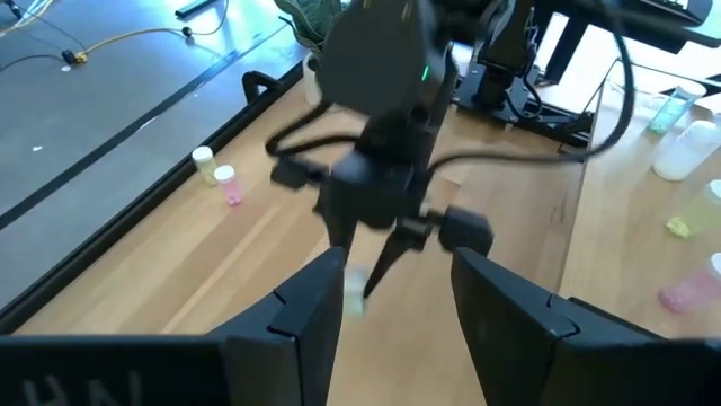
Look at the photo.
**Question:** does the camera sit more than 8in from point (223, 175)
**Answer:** yes

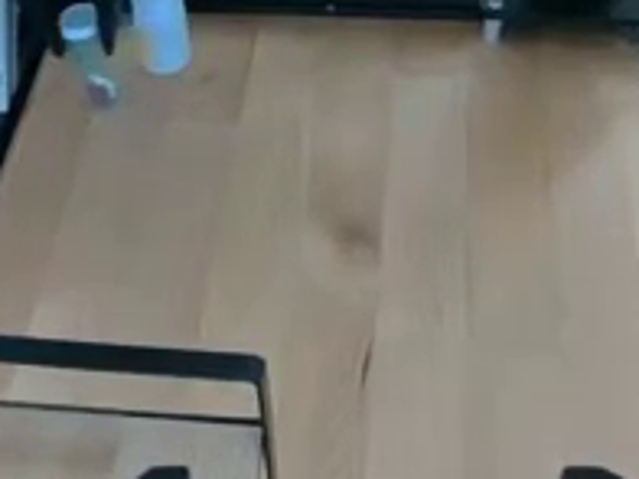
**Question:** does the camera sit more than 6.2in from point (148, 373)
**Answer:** yes

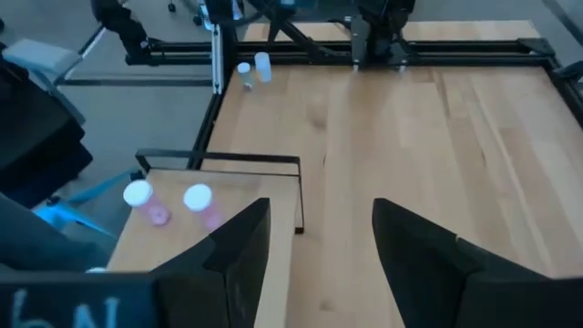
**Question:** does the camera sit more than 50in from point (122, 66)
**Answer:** yes

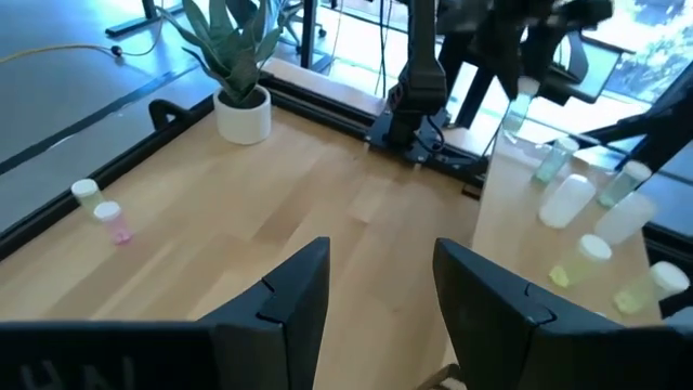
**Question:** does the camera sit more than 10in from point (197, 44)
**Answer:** yes

